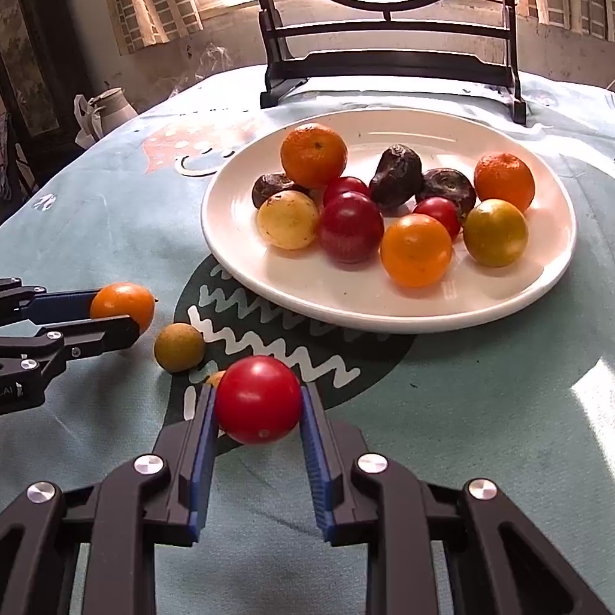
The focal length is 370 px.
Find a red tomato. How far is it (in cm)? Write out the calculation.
Location: (258, 406)
Endpoints: (258, 356), (258, 443)
Size in pixels = 443 - 356 = 87 px
True size ~ 2.7 cm
Depth = focal length * true size / size in pixels = 370 * 2.7 / 87 = 11.5 cm
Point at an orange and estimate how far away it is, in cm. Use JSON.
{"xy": [417, 244], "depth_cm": 16.8}
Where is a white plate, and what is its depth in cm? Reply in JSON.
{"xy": [361, 298], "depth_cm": 19.1}
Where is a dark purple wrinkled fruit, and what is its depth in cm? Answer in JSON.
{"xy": [441, 182], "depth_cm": 21.3}
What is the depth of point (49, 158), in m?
1.51
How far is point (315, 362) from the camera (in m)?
0.18
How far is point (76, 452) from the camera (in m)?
0.17
